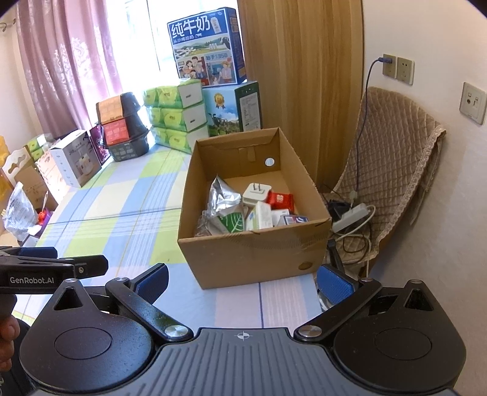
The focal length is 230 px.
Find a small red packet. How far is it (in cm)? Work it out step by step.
Pixel: (280, 199)
Edge pixels: (266, 198), (294, 204)
Size in the image = √((294 - 266)² + (204 - 198)²) = 29 px
True size ≈ 6.4 cm
Depth = focal length × true size / size in the image = 230 × 6.4 / 29 = 50.8 cm
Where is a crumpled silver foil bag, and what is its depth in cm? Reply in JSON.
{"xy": [224, 195], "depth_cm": 46.7}
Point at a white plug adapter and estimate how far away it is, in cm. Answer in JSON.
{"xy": [256, 193], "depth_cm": 50.6}
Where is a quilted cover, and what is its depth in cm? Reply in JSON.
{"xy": [393, 171], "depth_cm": 62.1}
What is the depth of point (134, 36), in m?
1.17
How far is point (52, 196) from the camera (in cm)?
107.6
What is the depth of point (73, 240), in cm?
51.0
